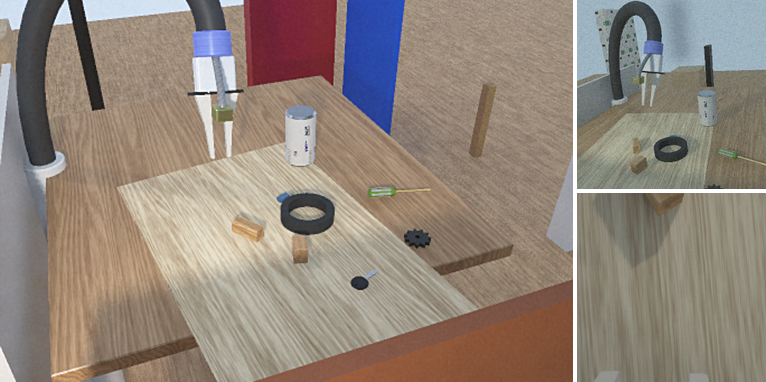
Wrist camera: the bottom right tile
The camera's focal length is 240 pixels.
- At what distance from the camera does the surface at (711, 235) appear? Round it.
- 20 cm, roughly.
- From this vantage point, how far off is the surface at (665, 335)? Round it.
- About 19 cm.
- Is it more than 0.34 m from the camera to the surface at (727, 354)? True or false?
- False.
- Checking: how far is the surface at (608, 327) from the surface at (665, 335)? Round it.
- Roughly 4 cm in a straight line.
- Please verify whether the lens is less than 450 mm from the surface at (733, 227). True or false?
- True.
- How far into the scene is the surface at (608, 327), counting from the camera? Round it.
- Somewhere near 19 cm.
